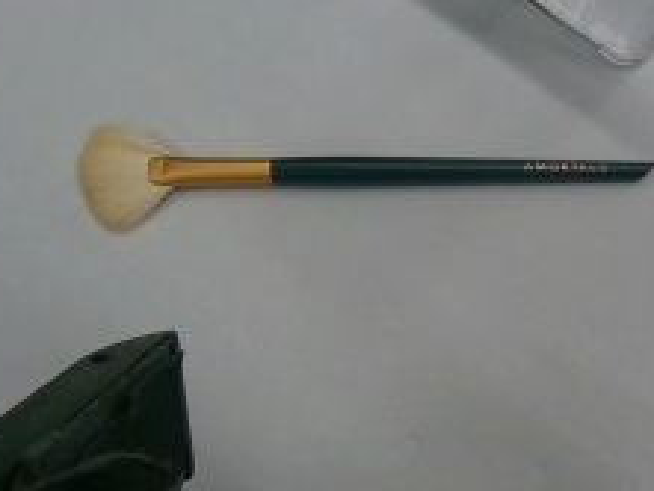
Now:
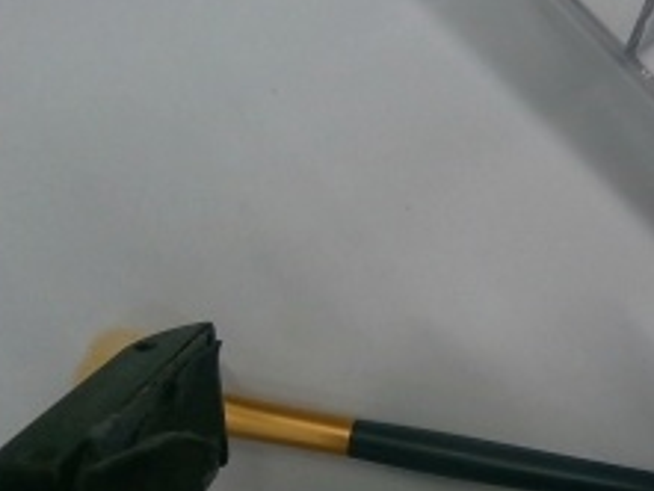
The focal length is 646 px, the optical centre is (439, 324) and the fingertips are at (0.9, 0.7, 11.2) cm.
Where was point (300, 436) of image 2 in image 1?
[236, 176]
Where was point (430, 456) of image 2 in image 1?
[326, 172]
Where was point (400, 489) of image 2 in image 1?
[311, 204]
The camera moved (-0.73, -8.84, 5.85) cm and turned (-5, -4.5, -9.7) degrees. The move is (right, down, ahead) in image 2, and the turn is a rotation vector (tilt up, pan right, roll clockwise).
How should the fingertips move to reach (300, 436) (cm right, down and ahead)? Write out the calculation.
In image 1: (236, 176)
Lens distortion: small
Without the rotation = (236, 176) rotated by (5, 4.5, 9.7) degrees = (318, 91)
Parallax in y = 91 - 436 = -345 px
Pixels from centre = 91 - 324 = -233 px
Depth = (focal length · move down - pixels from centre · move ahead) / parallax = (646 · (-8.84) - (-233) · 5.85) / (-345) = (-5710.64 - (-1363.05)) / (-345) = -4347.59 / (-345) = 12.6 cm
Right of the camera = (x - centre x) · depth / focal length = (300 - 439) · 12.6 / 646 = -2.7 cm
Down from the camera = (y - centre y) · depth / focal length = (436 - 324) · 12.6 / 646 = 2.2 cm
From the fingertips = (right, down, depth) - fingertips = (-2.7, 2.2, 12.6) - (0.9, 0.7, 11.2) = (-3.6, 1.5, 1.4) cm
Would the fingertips close on that exact spot? no
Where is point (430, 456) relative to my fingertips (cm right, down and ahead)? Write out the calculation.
In image 1: (326, 172)
Lens distortion: small
Without the rotation = (326, 172) rotated by (5, 4.5, 9.7) degrees = (408, 100)
Parallax in y = 100 - 456 = -356 px
Pixels from centre = 100 - 324 = -224 px
Depth = (focal length · move down - pixels from centre · move ahead) / parallax = (646 · (-8.84) - (-224) · 5.85) / (-356) = (-5710.64 - (-1310.4)) / (-356) = -4400.24 / (-356) = 12.4 cm
Right of the camera = (x - centre x) · depth / focal length = (430 - 439) · 12.4 / 646 = -0.2 cm
Down from the camera = (y - centre y) · depth / focal length = (456 - 324) · 12.4 / 646 = 2.5 cm
From the fingertips = (right, down, depth) - fingertips = (-0.2, 2.5, 12.4) - (0.9, 0.7, 11.2) = (-1.1, 1.8, 1.2) cm
Would the fingertips close on that exact spot? no
